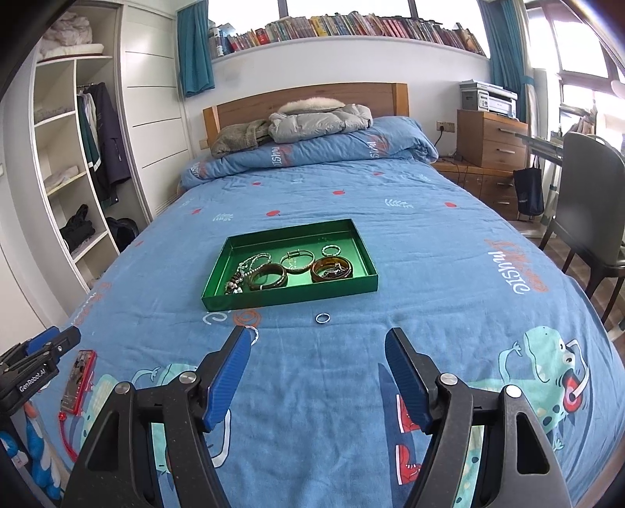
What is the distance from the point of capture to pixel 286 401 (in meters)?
0.257

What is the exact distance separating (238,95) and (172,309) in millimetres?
1773

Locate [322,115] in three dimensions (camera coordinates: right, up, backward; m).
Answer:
(0.027, 0.868, -1.185)

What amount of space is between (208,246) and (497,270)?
0.692m

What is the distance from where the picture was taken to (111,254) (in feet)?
3.396

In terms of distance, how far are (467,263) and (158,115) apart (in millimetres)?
1968

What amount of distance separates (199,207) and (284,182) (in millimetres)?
387

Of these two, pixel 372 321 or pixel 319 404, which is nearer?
pixel 319 404

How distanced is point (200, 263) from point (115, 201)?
1.294 meters

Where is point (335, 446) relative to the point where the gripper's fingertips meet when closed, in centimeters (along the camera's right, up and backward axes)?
(1.7, -15.7, -7.6)

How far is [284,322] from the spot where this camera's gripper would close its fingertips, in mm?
239

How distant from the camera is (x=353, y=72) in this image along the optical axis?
1.330 metres

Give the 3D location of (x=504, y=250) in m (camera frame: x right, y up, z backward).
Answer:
(0.441, 0.038, -0.443)

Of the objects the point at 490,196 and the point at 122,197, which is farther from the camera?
the point at 490,196

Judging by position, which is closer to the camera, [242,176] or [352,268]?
[352,268]

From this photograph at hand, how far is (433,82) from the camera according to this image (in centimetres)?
130.2

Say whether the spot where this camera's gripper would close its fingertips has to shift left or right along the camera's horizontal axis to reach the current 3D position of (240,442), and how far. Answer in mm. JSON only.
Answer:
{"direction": "left", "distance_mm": 92}

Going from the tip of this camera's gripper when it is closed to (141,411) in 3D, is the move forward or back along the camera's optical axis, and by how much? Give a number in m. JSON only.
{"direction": "back", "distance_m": 0.073}

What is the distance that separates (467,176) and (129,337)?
6.220ft

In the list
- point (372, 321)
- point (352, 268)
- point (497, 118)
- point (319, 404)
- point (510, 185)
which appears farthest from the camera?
point (510, 185)

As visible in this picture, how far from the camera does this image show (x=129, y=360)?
1.011ft

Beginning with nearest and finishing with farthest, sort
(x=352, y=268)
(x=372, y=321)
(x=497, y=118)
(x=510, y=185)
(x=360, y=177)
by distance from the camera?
1. (x=372, y=321)
2. (x=352, y=268)
3. (x=360, y=177)
4. (x=497, y=118)
5. (x=510, y=185)

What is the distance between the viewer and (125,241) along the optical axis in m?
1.200

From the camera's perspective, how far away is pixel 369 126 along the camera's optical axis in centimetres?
124.0

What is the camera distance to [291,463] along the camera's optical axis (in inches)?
7.67

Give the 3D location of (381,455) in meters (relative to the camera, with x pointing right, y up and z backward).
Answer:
(0.067, -0.200, -0.190)

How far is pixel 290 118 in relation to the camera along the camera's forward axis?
1.183m
